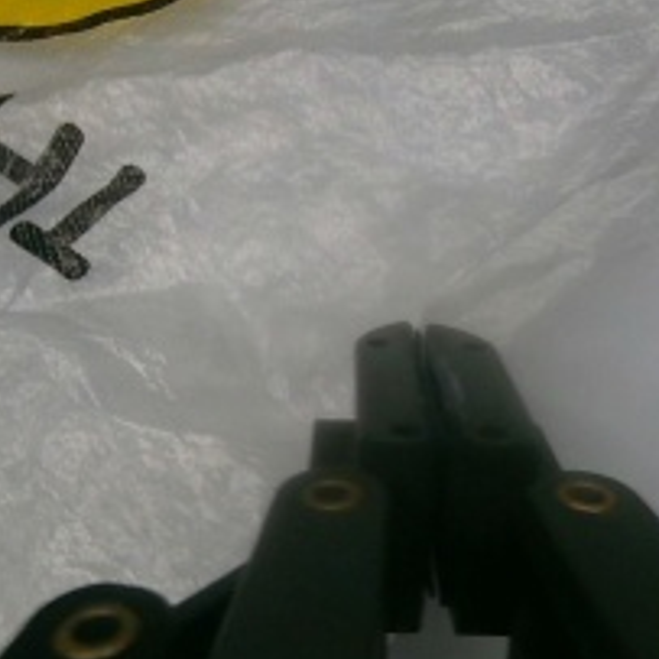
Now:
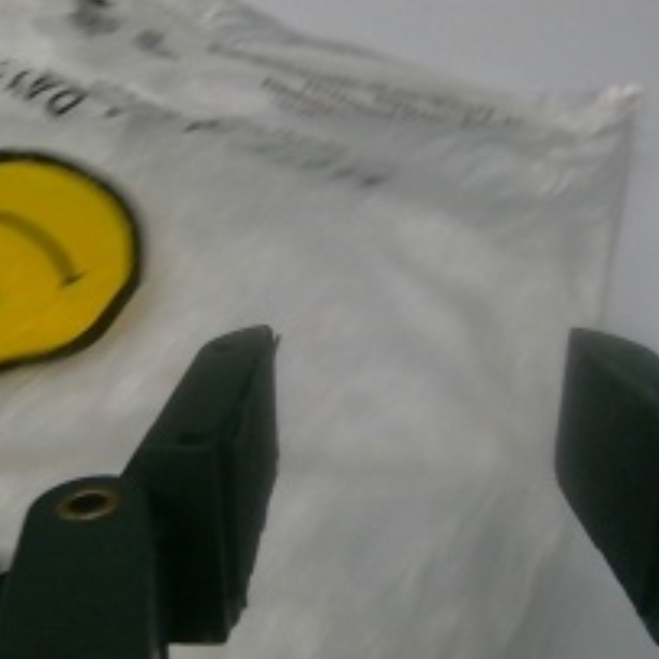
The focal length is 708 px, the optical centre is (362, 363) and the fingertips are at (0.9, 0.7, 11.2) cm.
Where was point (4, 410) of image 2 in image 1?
[98, 62]
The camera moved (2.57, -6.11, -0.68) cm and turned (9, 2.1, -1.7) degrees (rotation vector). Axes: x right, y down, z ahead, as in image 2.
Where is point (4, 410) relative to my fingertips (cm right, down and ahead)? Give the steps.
Match in image 1: (98, 62)
Lens distortion: small
Without the rotation = (98, 62) rotated by (-9, -2.1, 1.7) degrees = (90, 175)
Shift in y = 175 − 410 = -235 px
Pixels from centre = 175 − 363 = -188 px
Depth = (focal length × move down − pixels from centre × move ahead) ÷ shift = (708 × (-6.11) − (-188) × (-0.68)) ÷ (-235) = (-4325.88 − 127.84) ÷ (-235) = -4453.72 ÷ (-235) = 19.0 cm
Right of the camera = (x − centre x) × depth ÷ focal length = (4 − 362) × 19.0 ÷ 708 = -9.6 cm
Down from the camera = (y − centre y) × depth ÷ focal length = (410 − 363) × 19.0 ÷ 708 = 1.3 cm
From the fingertips = (right, down, depth) − fingertips = (-9.6, 1.3, 19.0) − (0.9, 0.7, 11.2) = (-10.5, 0.6, 7.8) cm
If I closed now, would that point be between the fingertips? no
